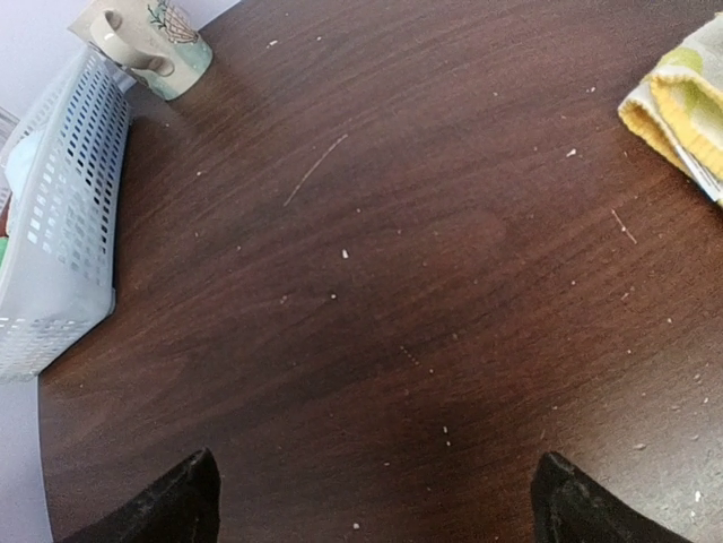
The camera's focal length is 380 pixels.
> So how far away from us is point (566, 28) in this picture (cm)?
Depth: 18.2 centimeters.
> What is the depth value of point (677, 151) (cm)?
Looks like 12.7 centimeters.
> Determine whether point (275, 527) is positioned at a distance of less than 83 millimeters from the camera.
no
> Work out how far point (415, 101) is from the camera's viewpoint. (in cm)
Depth: 20.3 centimeters.
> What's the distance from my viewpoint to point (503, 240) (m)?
The camera is 0.159 meters from point (503, 240).
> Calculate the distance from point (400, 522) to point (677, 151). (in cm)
Looks like 20.3 centimeters.
